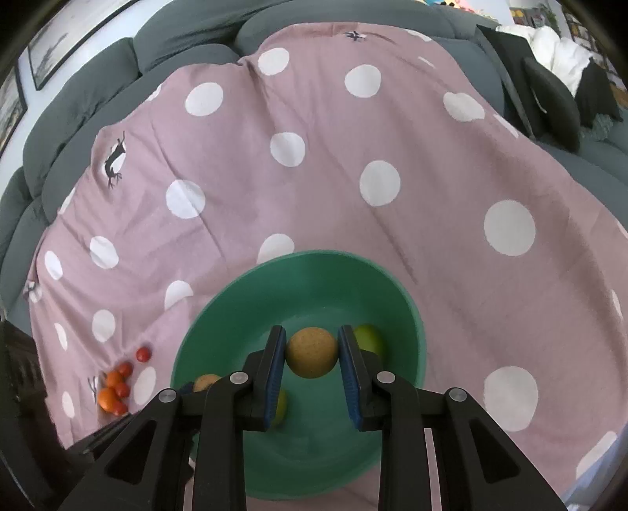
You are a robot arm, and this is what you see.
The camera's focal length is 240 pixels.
Q: Quick one: the spot at (268, 383) nearer the lens than the spot at (184, 85)?
A. Yes
B. No
A: A
Q: Measure the straight-line distance from the spot at (221, 361) to the spot at (407, 286).
A. 9.0 in
B. 4.5 in
A: A
Q: depth of the spot at (221, 361) relative to the spot at (498, 399), how much more
A. 3.1 in
B. 1.6 in
A: A
Q: So which is further, the spot at (381, 222) or the spot at (407, 286)?
A. the spot at (381, 222)
B. the spot at (407, 286)
A: A
Q: Let me know the depth of the spot at (143, 210).
A. 8.9 in
B. 12.9 in
A: B
